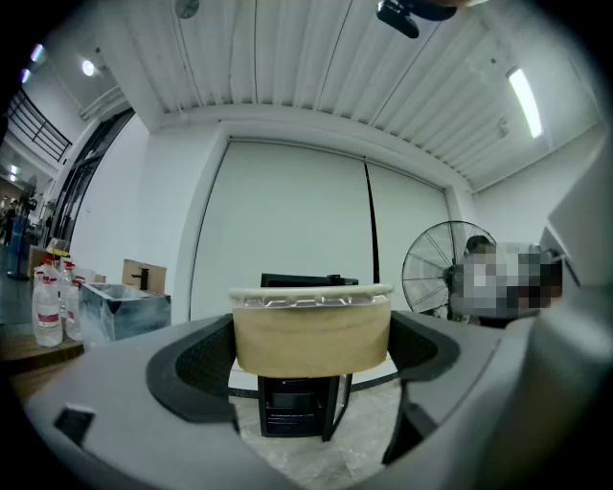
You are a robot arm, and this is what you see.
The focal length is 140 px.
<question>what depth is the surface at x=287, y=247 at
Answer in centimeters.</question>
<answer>129.4 cm</answer>
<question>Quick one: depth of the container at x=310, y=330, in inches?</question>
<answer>2.7 in</answer>
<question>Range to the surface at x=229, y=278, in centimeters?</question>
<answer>115.0 cm</answer>
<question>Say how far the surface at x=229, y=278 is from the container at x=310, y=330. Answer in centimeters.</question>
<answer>130.8 cm</answer>
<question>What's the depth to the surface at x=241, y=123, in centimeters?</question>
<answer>133.0 cm</answer>
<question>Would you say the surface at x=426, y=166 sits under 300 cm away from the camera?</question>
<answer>Yes</answer>
